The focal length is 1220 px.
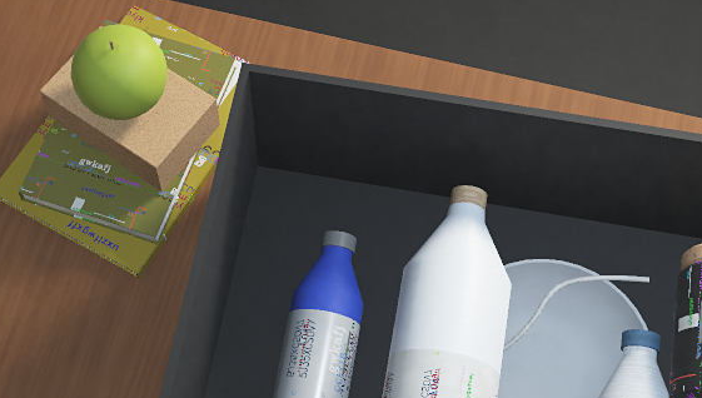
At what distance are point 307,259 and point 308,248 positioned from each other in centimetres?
1.1

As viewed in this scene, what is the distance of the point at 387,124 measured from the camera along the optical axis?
1031 millimetres

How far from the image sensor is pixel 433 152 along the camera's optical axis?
41.75 inches

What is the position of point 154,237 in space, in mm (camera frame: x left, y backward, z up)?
(176, -1087, -34)

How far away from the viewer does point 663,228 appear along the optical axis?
43.90 inches

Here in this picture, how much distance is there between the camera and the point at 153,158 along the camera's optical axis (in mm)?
1059

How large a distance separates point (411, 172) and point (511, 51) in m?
1.262

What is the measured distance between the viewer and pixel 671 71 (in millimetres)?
2301

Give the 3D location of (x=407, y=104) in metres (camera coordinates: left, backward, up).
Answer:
(-0.046, -0.997, 0.077)

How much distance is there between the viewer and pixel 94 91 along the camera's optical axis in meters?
1.019

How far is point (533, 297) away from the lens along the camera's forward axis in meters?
1.074

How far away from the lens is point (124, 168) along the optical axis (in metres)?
1.108

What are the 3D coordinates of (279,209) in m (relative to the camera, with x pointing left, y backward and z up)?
(0.066, -1.122, -0.010)

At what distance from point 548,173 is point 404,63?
0.698 ft

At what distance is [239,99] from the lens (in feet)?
3.214
